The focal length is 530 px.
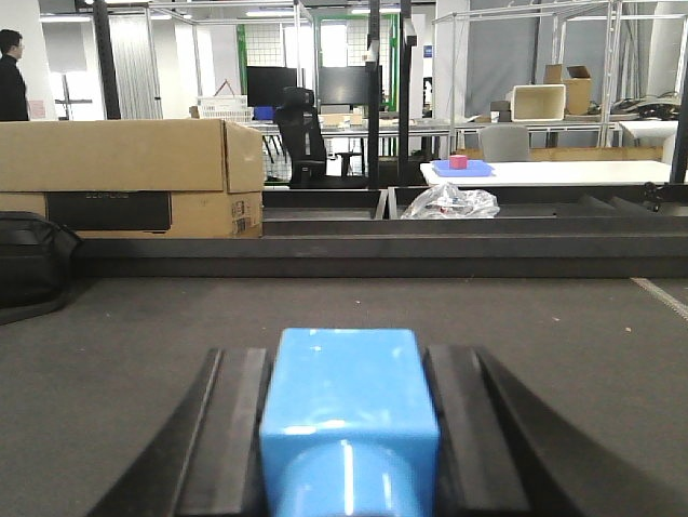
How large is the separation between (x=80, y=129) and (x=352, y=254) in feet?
1.757

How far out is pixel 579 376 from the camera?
2.093 ft

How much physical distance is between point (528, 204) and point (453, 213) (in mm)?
361

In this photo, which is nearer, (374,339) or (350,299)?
(374,339)

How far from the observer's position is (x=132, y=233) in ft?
3.271

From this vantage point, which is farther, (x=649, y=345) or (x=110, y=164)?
(x=110, y=164)

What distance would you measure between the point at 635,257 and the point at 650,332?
222 mm

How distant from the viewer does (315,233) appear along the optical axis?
1.191m

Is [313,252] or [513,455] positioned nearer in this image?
[513,455]

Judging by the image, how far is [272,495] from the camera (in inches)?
3.24

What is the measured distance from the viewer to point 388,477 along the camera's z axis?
7.8 centimetres

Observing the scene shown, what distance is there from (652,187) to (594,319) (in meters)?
1.119

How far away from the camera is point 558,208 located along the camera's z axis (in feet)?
5.692

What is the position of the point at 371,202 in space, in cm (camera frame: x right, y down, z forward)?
(9.1, -19.0, 181.9)

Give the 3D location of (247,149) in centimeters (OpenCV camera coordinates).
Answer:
(-19.2, -21.6, 106.1)

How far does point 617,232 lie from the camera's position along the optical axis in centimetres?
112.7

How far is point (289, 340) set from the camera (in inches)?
4.20

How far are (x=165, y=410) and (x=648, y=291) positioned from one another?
74.5 centimetres

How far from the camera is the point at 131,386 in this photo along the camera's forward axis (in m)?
0.647

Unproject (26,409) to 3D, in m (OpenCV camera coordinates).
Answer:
(-0.353, 0.168, 0.608)

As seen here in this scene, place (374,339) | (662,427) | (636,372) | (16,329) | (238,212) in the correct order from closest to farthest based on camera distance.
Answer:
(374,339), (662,427), (636,372), (16,329), (238,212)

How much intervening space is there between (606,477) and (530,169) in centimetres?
229.7

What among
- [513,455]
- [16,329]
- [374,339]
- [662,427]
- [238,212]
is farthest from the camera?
[238,212]
